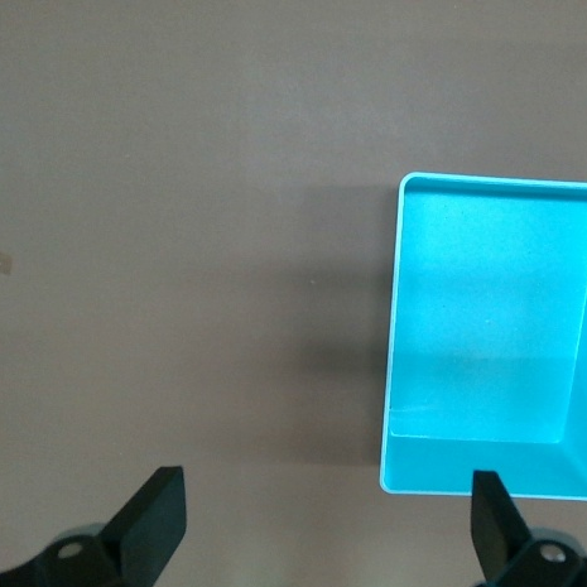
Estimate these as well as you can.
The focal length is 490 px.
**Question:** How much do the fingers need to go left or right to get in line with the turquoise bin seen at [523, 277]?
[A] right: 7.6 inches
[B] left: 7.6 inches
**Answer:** A

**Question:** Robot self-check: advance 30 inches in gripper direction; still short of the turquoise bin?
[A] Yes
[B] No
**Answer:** B

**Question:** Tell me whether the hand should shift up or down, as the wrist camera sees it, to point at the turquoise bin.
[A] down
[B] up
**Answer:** B

